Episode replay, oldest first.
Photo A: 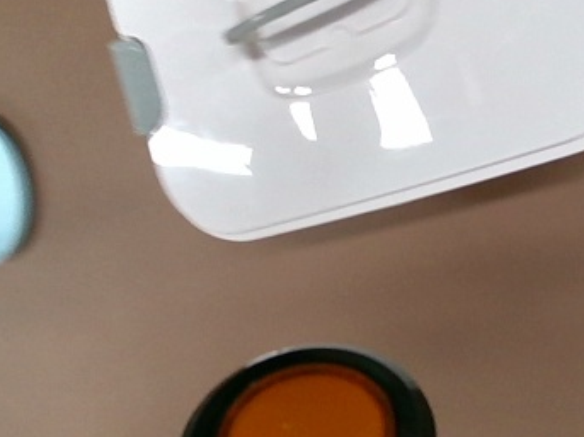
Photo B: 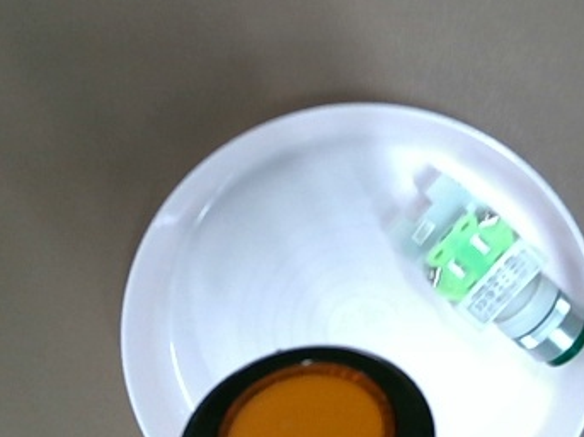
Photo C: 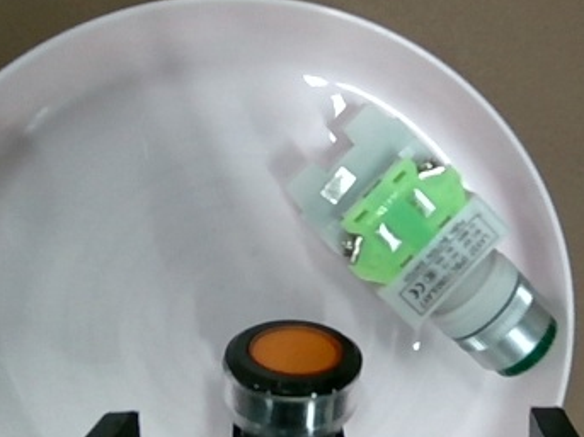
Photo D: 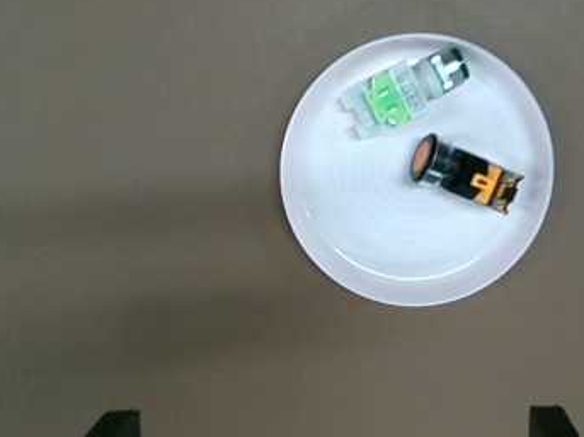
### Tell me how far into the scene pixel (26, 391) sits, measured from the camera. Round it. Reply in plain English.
The distance between the lens and pixel (26, 391) is 0.50 m.

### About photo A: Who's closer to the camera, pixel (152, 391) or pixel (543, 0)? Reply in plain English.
Of pixel (543, 0) and pixel (152, 391), the one nearer the lens is pixel (543, 0).

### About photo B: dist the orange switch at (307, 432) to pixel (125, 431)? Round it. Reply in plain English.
Between the orange switch at (307, 432) and pixel (125, 431), the distance is 0.20 m.

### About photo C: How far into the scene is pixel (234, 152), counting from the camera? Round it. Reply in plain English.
Pixel (234, 152) sits 0.19 m from the camera.

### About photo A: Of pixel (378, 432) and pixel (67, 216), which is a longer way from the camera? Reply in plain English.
Of pixel (378, 432) and pixel (67, 216), the more distant from the viewpoint is pixel (67, 216).

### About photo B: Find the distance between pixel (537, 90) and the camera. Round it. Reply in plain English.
From where the picture was taken, pixel (537, 90) is about 0.25 m away.

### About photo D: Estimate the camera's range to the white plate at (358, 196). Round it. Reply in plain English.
The distance from the camera to the white plate at (358, 196) comes out to 0.45 m.

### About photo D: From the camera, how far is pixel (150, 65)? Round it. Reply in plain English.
Pixel (150, 65) sits 0.45 m from the camera.

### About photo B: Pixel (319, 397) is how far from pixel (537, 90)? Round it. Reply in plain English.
Pixel (537, 90) and pixel (319, 397) are 0.18 m apart.

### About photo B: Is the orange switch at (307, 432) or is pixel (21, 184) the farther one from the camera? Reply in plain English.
Looking at the orange switch at (307, 432) and pixel (21, 184), the one further back is pixel (21, 184).

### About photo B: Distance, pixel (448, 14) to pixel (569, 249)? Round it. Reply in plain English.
The distance of pixel (448, 14) from pixel (569, 249) is about 0.10 m.

